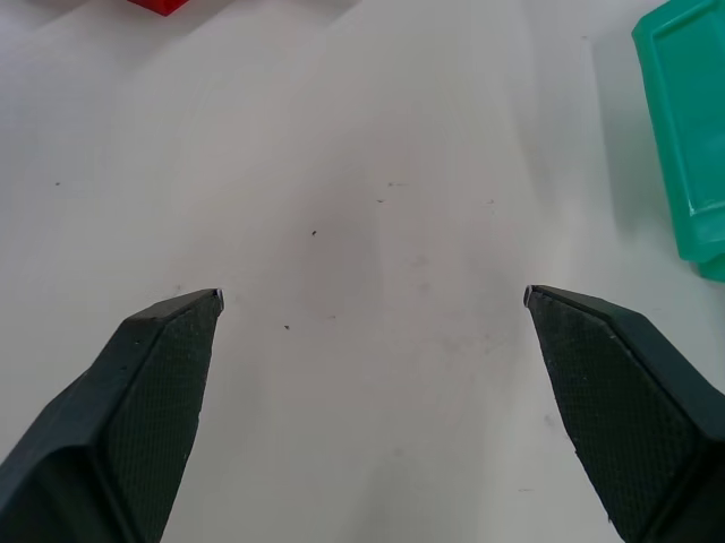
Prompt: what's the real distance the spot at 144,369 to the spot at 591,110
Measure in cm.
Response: ~20.4 cm

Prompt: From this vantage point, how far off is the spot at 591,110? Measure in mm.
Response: ~194 mm

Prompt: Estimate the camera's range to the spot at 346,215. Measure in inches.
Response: ~6.5 in

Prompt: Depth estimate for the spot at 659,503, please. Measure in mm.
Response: ~62 mm

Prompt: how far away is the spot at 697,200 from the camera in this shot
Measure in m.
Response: ~0.150 m

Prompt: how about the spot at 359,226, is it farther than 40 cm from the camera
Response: no

